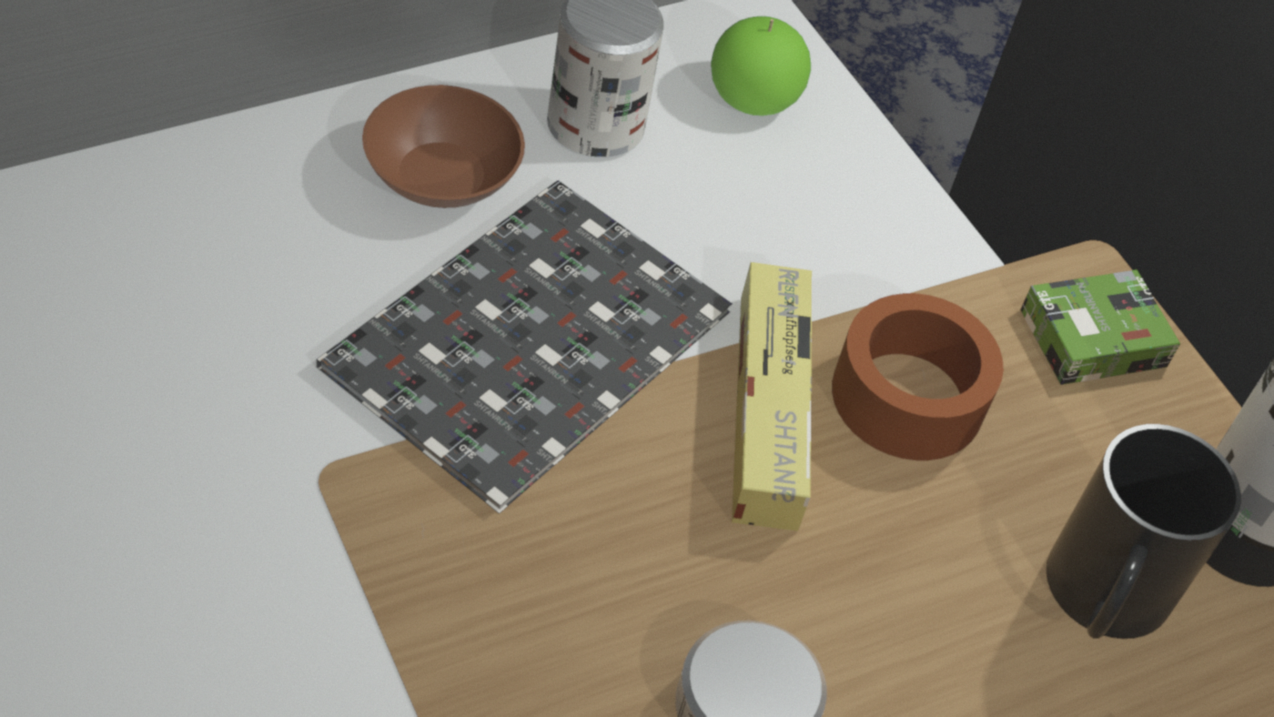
Prompt: which is nearer, the mug at [1131, 550] or the can at [603, 75]
Response: The mug.

Prompt: For this image, determine the depth of the book at [524, 343]. (in feet)
Response: 4 ft.

Prompt: Let me know the depth of the surface at [868, 352]. (in feet)
Response: 4 ft.

Prompt: Give me the depth of the surface at [779, 384]. (in feet)
Response: 4 ft.

